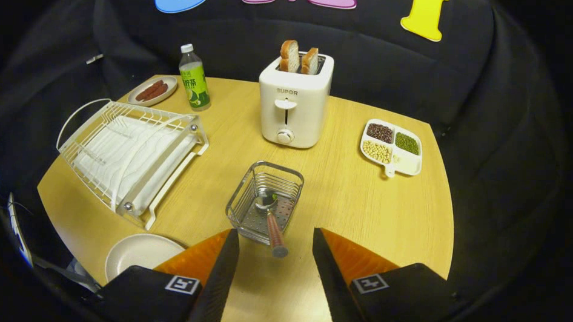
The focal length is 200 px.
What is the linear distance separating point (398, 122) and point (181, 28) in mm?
833

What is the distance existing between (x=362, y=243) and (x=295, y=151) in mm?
233

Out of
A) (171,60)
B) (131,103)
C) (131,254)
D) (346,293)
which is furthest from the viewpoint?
(171,60)

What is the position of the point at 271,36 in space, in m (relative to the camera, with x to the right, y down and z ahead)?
(-0.043, -0.450, 0.510)

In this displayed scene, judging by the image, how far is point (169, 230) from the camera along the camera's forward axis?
0.879 ft

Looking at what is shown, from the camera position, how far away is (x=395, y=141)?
391 millimetres

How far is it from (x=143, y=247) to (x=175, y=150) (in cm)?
23.6

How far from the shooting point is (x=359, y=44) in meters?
0.478

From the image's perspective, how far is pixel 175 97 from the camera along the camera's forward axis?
0.545 meters

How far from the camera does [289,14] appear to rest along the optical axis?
0.435m

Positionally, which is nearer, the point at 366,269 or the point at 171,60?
the point at 366,269

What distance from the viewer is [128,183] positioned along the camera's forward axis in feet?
1.016

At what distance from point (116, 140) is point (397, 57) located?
88.3cm

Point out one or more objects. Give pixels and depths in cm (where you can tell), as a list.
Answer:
- basket [245, 203]: 29.5 cm
- spoon [271, 220]
- wooden table [371, 213]: 30.1 cm

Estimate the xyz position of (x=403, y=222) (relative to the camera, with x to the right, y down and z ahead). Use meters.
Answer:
(0.202, 0.124, 0.287)

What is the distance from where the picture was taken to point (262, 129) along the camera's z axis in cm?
39.4

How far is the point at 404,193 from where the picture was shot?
12.86 inches

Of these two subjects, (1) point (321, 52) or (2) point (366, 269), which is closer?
(2) point (366, 269)
